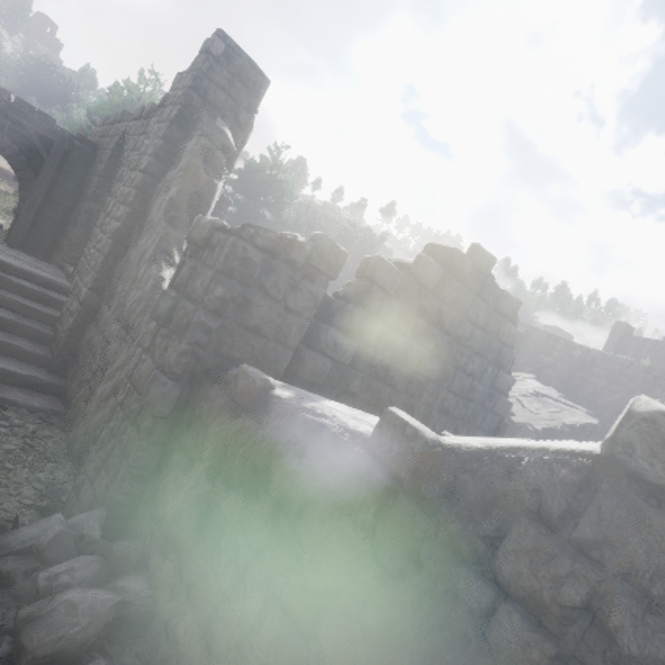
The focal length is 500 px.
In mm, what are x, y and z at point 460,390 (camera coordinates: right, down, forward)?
(2395, 1102, 9063)

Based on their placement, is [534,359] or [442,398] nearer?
[442,398]

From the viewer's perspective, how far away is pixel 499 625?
2.45 meters

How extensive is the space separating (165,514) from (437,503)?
356 cm

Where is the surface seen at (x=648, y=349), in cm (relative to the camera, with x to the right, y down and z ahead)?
(2776, 161, 4211)

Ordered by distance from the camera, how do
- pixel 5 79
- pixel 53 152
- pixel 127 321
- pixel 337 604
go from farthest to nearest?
pixel 5 79 → pixel 53 152 → pixel 127 321 → pixel 337 604

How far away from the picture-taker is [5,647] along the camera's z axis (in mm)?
4081

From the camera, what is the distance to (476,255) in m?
8.20

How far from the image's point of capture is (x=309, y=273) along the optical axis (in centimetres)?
622

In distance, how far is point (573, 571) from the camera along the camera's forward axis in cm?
230

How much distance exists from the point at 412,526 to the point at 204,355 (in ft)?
11.5

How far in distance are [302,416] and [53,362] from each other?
7952 mm

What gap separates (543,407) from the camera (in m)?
18.1

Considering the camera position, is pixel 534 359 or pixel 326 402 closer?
pixel 326 402

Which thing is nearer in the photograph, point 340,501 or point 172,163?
point 340,501

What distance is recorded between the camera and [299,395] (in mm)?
4857

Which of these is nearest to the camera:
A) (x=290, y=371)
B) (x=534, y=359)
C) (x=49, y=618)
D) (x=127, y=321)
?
(x=49, y=618)

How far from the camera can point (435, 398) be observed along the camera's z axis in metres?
8.75

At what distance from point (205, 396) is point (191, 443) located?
1.79 feet

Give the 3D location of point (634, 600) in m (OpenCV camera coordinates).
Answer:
(1.37, 1.22, 2.07)

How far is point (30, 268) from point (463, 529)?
13.1 meters

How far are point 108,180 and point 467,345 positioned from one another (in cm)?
1179

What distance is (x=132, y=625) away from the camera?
4879mm
